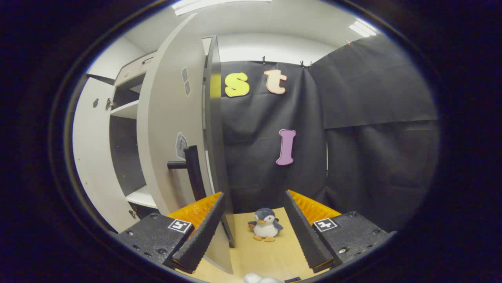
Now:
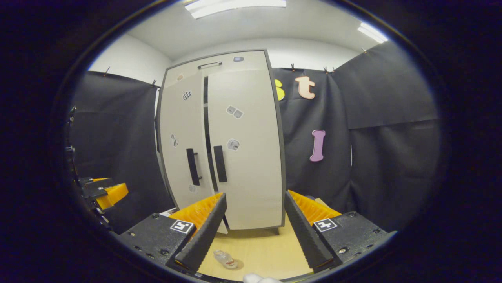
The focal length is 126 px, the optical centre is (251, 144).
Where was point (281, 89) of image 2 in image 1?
[246, 83]
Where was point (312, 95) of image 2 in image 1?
[282, 90]
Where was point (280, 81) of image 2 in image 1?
[246, 75]
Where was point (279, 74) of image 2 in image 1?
[246, 66]
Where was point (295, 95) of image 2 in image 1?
[262, 90]
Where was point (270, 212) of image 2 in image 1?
hidden
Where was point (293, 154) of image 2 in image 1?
[256, 156]
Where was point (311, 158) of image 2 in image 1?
[278, 161]
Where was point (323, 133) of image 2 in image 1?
[293, 132]
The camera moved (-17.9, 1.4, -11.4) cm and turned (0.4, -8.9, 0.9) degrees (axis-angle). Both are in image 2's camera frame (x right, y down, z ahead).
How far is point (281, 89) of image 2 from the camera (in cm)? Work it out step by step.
Match in image 1: (246, 83)
Lens distortion: too large to triangulate
Estimated depth ~ 102.2 cm
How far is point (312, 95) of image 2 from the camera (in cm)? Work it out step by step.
Match in image 1: (282, 90)
Lens distortion: too large to triangulate
Estimated depth ~ 98.8 cm
